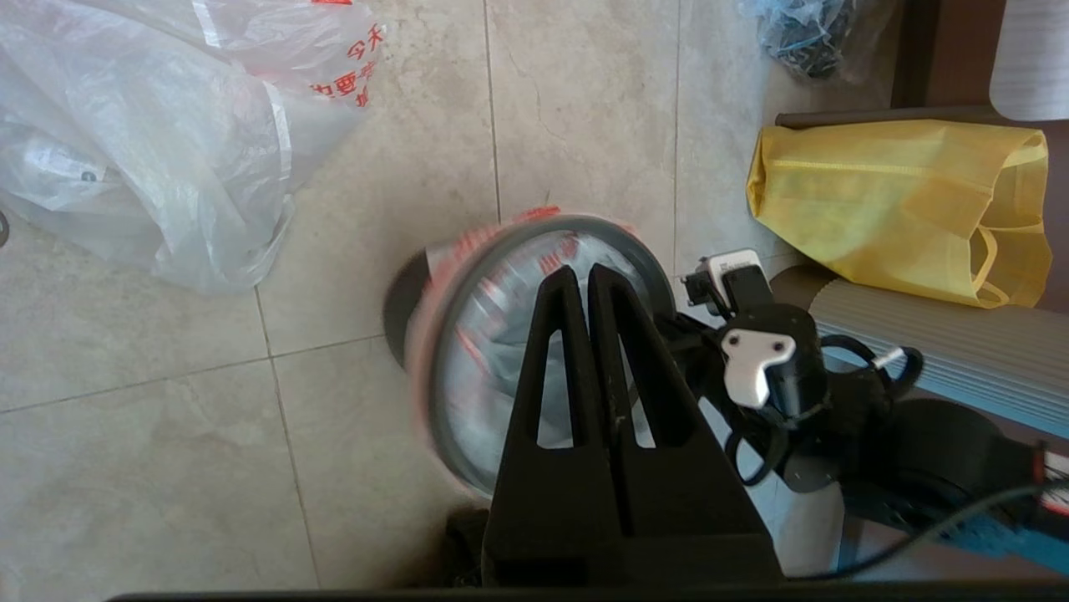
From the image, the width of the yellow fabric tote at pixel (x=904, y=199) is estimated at 9.3 in.
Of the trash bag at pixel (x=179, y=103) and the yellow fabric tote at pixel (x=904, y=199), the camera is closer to the trash bag.
